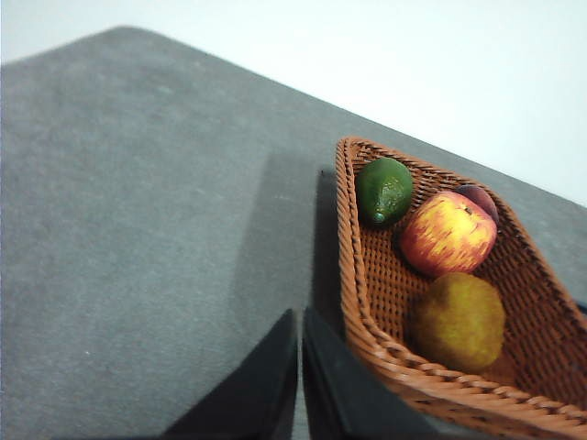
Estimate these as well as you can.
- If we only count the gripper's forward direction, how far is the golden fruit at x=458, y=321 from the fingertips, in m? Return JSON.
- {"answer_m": 0.118}
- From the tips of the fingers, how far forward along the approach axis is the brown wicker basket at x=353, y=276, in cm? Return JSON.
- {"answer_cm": 11.3}
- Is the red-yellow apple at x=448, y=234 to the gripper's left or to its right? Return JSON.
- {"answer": "right"}
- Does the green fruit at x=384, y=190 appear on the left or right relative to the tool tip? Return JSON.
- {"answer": "right"}
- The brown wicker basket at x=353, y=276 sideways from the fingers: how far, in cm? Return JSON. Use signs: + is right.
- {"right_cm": 3.0}
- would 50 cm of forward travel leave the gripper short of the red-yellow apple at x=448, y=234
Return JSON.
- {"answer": false}
